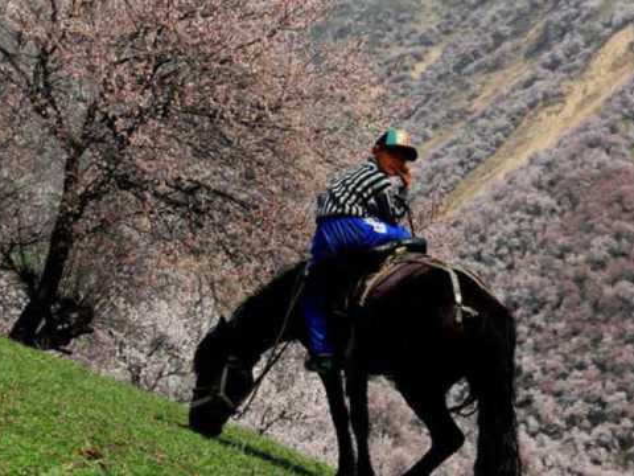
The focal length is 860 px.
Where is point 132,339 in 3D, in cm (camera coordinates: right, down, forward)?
(-764, 419, 3571)

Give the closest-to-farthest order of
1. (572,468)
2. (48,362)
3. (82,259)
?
(48,362) → (82,259) → (572,468)

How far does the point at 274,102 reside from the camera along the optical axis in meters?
22.7

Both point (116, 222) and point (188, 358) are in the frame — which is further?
point (188, 358)

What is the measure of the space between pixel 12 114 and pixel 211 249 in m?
6.62

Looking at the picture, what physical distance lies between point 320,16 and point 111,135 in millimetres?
8177

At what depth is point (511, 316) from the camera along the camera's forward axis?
966 cm

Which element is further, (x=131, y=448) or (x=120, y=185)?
(x=120, y=185)

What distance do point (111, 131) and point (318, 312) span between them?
13063mm

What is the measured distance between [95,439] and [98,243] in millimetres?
17240

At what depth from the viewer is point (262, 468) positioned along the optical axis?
12.0 meters

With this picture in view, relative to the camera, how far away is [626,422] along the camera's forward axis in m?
77.1

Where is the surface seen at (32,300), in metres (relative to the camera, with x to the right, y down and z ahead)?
(-8.39, 1.85, 25.39)

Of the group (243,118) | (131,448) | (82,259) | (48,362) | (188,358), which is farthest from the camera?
(188,358)

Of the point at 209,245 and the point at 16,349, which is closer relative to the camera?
the point at 16,349

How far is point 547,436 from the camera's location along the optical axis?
7946 cm

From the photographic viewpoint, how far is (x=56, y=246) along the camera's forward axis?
23.6 metres

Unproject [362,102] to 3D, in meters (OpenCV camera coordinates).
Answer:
(1.41, -4.20, 26.60)

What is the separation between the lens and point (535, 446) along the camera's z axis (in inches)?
3018

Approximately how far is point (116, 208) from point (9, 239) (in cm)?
536

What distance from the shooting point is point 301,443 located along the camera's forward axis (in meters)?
49.3

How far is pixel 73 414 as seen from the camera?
11387 mm

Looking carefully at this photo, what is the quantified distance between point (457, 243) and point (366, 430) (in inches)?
759
